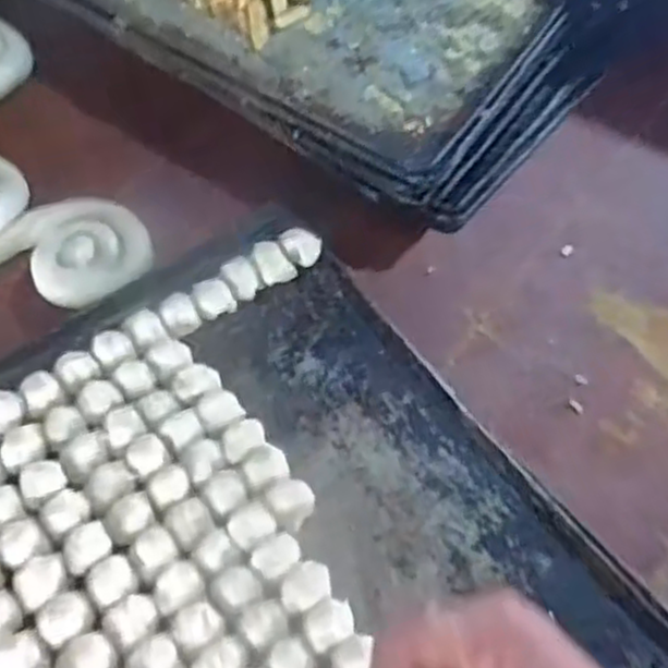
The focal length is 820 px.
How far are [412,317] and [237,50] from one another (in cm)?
26.7

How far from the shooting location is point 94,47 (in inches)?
26.93

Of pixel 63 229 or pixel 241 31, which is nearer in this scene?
pixel 63 229

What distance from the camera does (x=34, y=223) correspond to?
609mm

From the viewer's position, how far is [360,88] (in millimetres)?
646

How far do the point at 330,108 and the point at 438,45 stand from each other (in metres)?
0.13

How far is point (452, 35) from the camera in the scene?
686 millimetres

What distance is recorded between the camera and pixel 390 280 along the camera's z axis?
24.58 inches

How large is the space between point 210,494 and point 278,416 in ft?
0.23

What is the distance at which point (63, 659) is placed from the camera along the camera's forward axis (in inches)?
17.41

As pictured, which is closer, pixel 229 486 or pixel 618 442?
pixel 229 486

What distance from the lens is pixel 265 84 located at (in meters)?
0.64

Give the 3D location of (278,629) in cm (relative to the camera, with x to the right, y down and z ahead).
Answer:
(-3.1, 16.1, 45.9)

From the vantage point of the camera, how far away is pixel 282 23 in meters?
0.68

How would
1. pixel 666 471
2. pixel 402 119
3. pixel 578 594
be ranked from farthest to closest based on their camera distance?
pixel 402 119
pixel 666 471
pixel 578 594

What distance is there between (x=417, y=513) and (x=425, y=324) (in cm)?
15.3

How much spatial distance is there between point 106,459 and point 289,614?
0.14 meters

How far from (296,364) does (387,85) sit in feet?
0.82

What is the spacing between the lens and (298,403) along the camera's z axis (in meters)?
0.55

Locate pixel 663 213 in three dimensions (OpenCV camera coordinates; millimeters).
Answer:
(290, -107, 731)

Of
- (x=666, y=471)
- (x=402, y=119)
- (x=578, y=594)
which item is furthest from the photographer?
(x=402, y=119)

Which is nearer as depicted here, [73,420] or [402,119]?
[73,420]

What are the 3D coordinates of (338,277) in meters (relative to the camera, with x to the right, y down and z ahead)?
(0.003, -0.041, 0.594)
